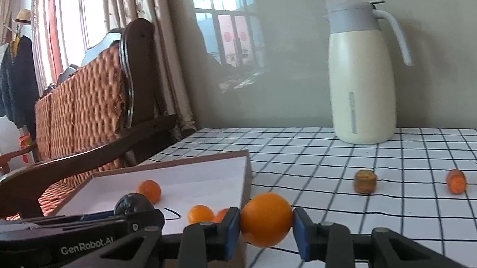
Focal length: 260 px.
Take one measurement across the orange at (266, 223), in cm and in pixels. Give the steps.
True size: about 3.0 cm
Edges: (266, 193), (266, 247)
Apparent size = 247 - 193 = 54 px
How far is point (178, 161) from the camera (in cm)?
41.8
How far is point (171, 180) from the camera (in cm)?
42.5
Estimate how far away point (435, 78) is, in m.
0.458
